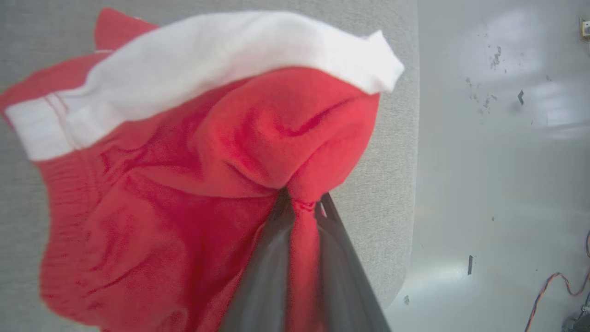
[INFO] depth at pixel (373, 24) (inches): 8
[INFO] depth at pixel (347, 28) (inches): 7
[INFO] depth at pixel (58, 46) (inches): 5
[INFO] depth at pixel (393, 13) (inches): 8
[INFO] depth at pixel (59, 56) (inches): 5
